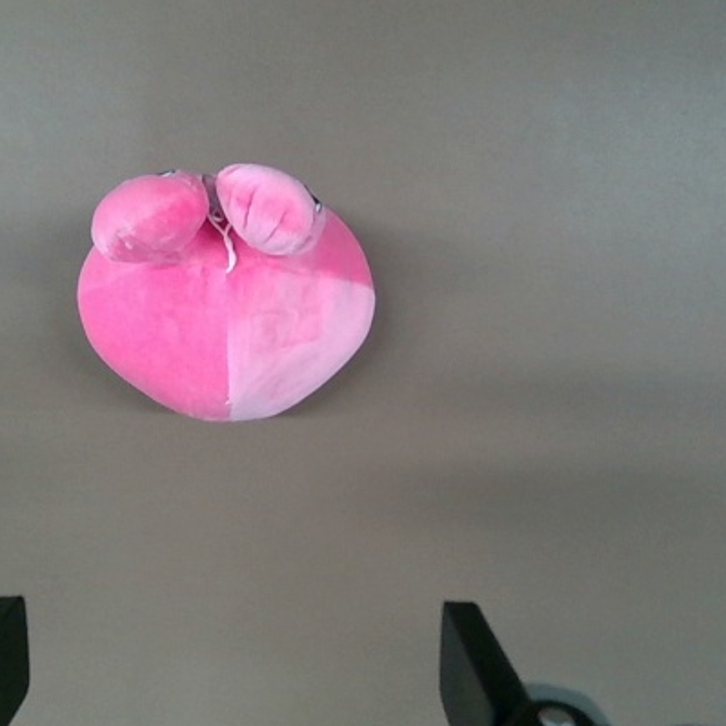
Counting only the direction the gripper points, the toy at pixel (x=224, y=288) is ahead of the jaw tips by 213 millimeters.
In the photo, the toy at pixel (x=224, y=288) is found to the left of the gripper.
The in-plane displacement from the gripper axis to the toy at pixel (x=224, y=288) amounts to 20 millimeters to the left and 74 millimeters up.
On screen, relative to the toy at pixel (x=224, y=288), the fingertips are lower.
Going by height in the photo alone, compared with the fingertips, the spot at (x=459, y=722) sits lower.
